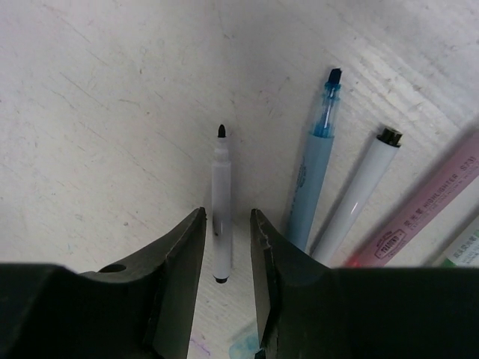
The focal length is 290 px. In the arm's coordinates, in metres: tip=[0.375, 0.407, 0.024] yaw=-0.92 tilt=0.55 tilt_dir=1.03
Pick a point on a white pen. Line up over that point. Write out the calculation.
White pen: pixel (221, 164)
Going straight down, the gripper lands at: (227, 216)
Gap right in the image ≈ -0.002 m
Gap up in the image ≈ 0.028 m
Image right, in the arm's axes = (cos(yaw), sin(yaw)) = (cos(-0.92), sin(-0.92)) = (0.606, -0.796)
Image up, in the arm's axes = (-sin(yaw), cos(yaw)) = (0.796, 0.606)
Move = gap right × image right + gap up × image up = -0.002 × (0.606, -0.796) + 0.028 × (0.796, 0.606) = (0.021, 0.019) m
Goal = tip + move = (0.375, 0.407) + (0.021, 0.019) = (0.396, 0.426) m
Distance to move = √(0.021² + 0.019²) = 0.028 m
Lined up before the move (within 0.02 m)? 0.028 ≥ 0.02, so no
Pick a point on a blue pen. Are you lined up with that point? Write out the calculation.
Blue pen: pixel (311, 173)
Going straight down, the gripper lands at: (227, 216)
Gap right in the image ≈ 0.039 m
Gap up in the image ≈ 0.030 m
Image right, in the arm's axes = (cos(yaw), sin(yaw)) = (cos(-0.92), sin(-0.92)) = (0.606, -0.796)
Image up, in the arm's axes = (-sin(yaw), cos(yaw)) = (0.796, 0.606)
Move = gap right × image right + gap up × image up = 0.039 × (0.606, -0.796) + 0.030 × (0.796, 0.606) = (0.048, -0.013) m
Goal = tip + move = (0.375, 0.407) + (0.048, -0.013) = (0.423, 0.394) m
Distance to move = √(0.048² + (-0.013)²) = 0.050 m
Lined up (within 0.02 m)? 0.050 ≥ 0.02, so no
